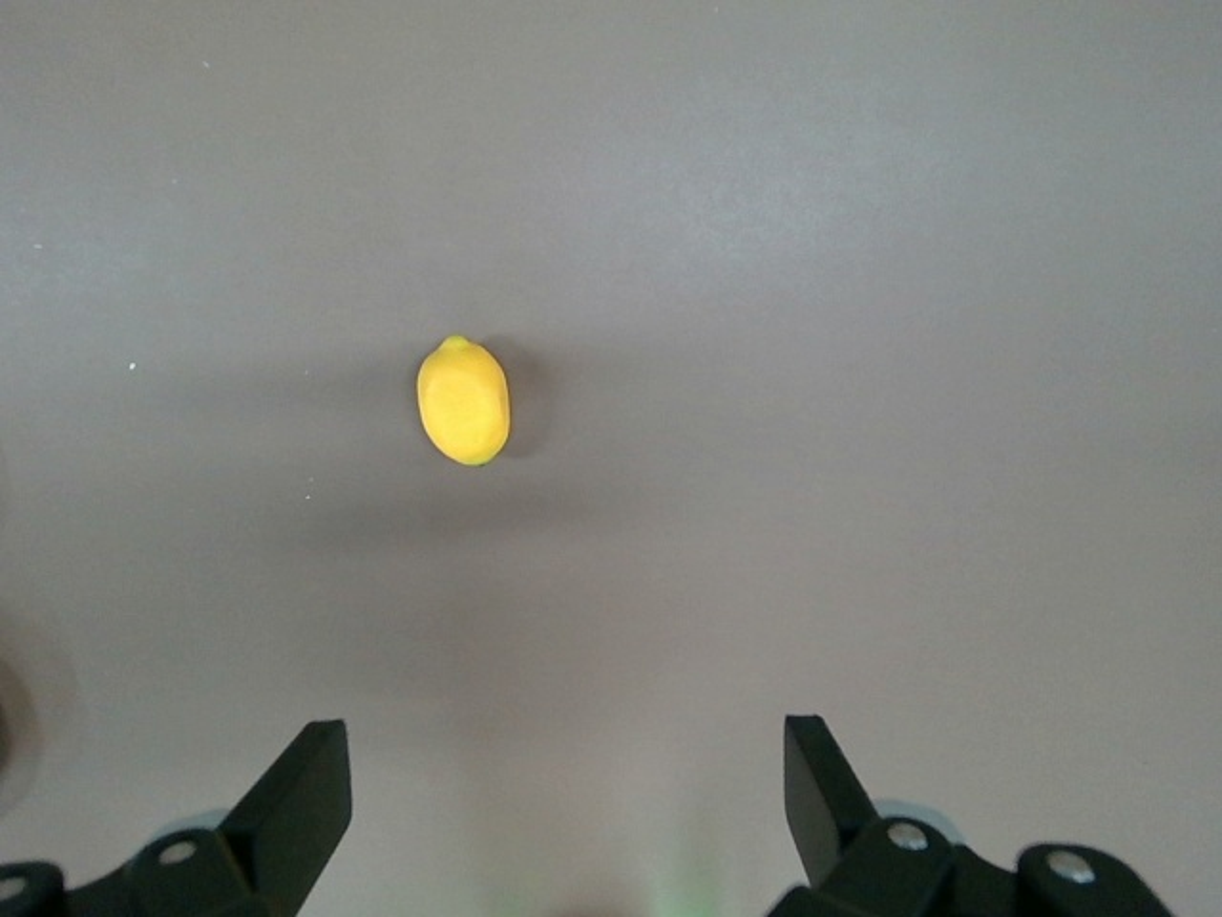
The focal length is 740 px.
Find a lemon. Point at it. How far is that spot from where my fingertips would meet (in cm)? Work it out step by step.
Where the fingertips would meet: pixel (567, 730), depth ≈ 16.4 cm
Lemon: pixel (461, 383), depth ≈ 49.2 cm
Forward = object depth - fingertip depth = 49.2 - 16.4 = 32.8 cm
Right of the fingertips ≈ -9.2 cm
Down from the fingertips ≈ -11.2 cm
Distance = √(forward² + right² + down²) = √(32.8² + (-9.2)² + (-11.2)²) = 35.9 cm
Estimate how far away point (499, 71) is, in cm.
49.2
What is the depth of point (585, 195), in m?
0.511
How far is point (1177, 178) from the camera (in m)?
0.500
